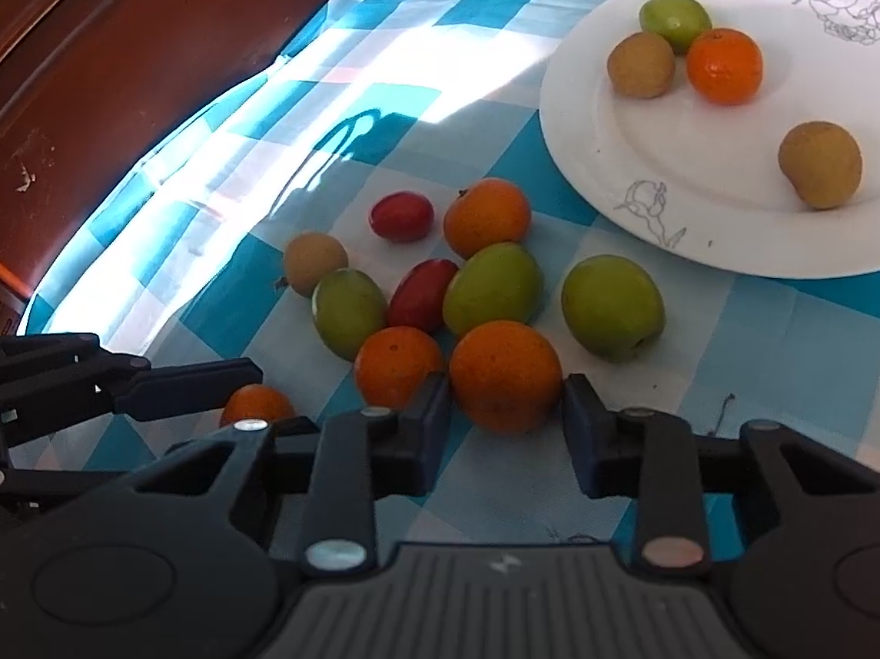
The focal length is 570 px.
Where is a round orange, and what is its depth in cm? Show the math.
Position in the image: (393, 361)
Endpoints: (362, 396), (426, 334)
Apparent span = sqrt((426 - 362)^2 + (396 - 334)^2) = 89 px
True span: about 2.9 cm
Distance = focal length * true span / apparent span = 570 * 2.9 / 89 = 18.6 cm
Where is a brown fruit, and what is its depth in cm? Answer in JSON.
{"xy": [820, 157], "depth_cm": 16.1}
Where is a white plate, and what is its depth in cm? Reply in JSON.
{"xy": [858, 53], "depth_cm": 21.0}
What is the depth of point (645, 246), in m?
0.195
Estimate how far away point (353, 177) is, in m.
0.269
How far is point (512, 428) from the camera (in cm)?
14.6
